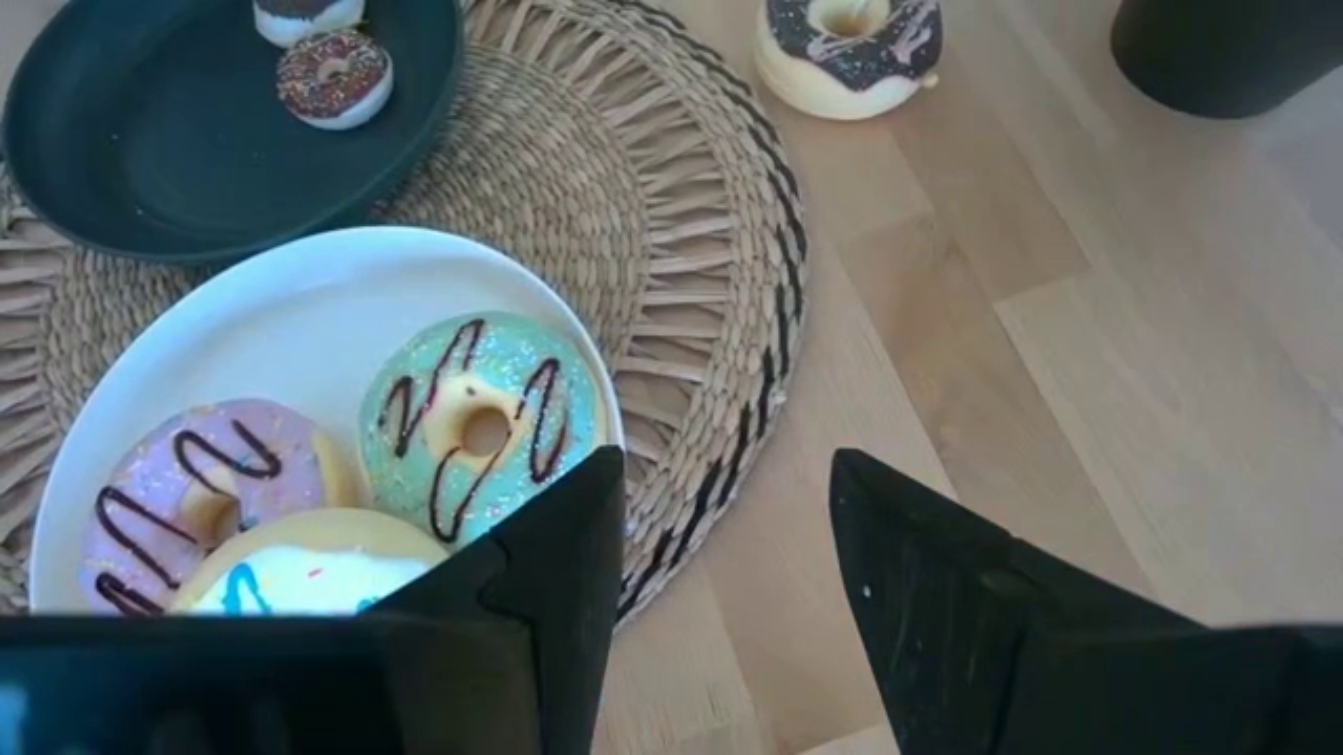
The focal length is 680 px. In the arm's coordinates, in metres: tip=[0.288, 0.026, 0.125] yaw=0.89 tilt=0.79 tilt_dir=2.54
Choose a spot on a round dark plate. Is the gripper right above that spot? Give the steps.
Round dark plate: at (171, 166)
Going straight down, the gripper lands at: (732, 591)
Offset right in the image ≈ -0.244 m
Offset up in the image ≈ 0.178 m
Image right, in the arm's axes = (cos(yaw), sin(yaw)) = (cos(0.89), sin(0.89)) = (0.629, 0.777)
Image up, in the arm's axes = (-sin(yaw), cos(yaw)) = (-0.777, 0.629)
Move = offset right · image right + offset up · image up = -0.244 · (0.629, 0.777) + 0.178 · (-0.777, 0.629) = (-0.292, -0.078) m
Target = tip + move = (0.288, 0.026) + (-0.292, -0.078) = (-0.004, -0.052) m
Distance to move = √((-0.292)² + (-0.078)²) = 0.302 m
Lined up (within 0.02 m)? 0.302 ≥ 0.02, so no
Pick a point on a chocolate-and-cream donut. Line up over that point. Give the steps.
Chocolate-and-cream donut: at (846, 51)
Going straight down, the gripper lands at: (732, 591)
Offset right in the image ≈ 0.053 m
Offset up in the image ≈ 0.211 m
Image right, in the arm's axes = (cos(yaw), sin(yaw)) = (cos(0.89), sin(0.89)) = (0.629, 0.777)
Image up, in the arm's axes = (-sin(yaw), cos(yaw)) = (-0.777, 0.629)
Move = offset right · image right + offset up · image up = 0.053 · (0.629, 0.777) + 0.211 · (-0.777, 0.629) = (-0.131, 0.174) m
Target = tip + move = (0.288, 0.026) + (-0.131, 0.174) = (0.157, 0.200) m
Distance to move = √((-0.131)² + 0.174²) = 0.218 m
Lined up already (within 0.02 m)? 0.218 ≥ 0.02, so no
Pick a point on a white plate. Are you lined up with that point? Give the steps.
White plate: at (286, 332)
Going straight down, the gripper lands at: (732, 591)
Offset right in the image ≈ -0.171 m
Offset up in the image ≈ 0.095 m
Image right, in the arm's axes = (cos(yaw), sin(yaw)) = (cos(0.89), sin(0.89)) = (0.629, 0.777)
Image up, in the arm's axes = (-sin(yaw), cos(yaw)) = (-0.777, 0.629)
Move = offset right · image right + offset up · image up = -0.171 · (0.629, 0.777) + 0.095 · (-0.777, 0.629) = (-0.181, -0.073) m
Target = tip + move = (0.288, 0.026) + (-0.181, -0.073) = (0.107, -0.047) m
Distance to move = √((-0.181)² + (-0.073)²) = 0.195 m
Lined up (within 0.02 m)? 0.195 ≥ 0.02, so no
